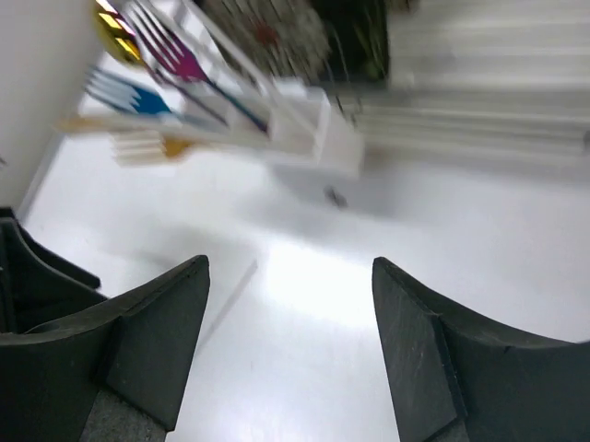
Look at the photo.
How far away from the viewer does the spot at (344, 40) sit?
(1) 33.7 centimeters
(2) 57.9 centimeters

1

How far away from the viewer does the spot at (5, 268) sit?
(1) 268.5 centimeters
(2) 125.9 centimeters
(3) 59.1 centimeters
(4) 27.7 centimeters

4

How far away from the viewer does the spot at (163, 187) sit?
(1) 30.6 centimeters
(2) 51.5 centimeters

2

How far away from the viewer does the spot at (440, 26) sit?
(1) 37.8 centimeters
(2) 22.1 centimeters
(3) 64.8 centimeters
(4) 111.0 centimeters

1

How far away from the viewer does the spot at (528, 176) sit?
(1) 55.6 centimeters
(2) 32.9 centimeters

2

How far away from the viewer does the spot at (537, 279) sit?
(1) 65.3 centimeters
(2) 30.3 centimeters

2

